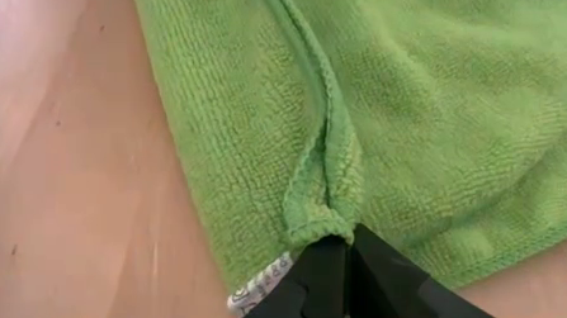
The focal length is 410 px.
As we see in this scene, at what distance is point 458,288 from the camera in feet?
0.372

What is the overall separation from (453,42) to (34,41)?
0.159 metres

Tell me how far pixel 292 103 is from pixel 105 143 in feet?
0.211

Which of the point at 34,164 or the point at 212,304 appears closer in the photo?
the point at 212,304

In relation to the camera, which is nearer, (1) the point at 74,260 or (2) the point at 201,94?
(1) the point at 74,260

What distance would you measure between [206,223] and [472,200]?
3.11 inches

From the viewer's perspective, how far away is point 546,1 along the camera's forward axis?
15.7cm

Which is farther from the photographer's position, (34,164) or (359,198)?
(34,164)

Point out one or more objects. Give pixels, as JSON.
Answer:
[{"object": "white label", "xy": [260, 289]}]

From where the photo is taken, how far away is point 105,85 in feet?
0.507

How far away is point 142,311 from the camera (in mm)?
114

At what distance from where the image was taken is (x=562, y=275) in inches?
4.49

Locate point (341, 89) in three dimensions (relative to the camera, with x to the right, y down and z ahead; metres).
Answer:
(0.020, -0.024, 0.141)

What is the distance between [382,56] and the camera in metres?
0.142

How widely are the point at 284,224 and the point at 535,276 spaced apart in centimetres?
7.6

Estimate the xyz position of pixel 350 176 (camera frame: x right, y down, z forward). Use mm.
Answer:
(20, 5, 118)

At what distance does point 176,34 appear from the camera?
155 mm

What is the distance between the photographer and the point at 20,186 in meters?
0.135
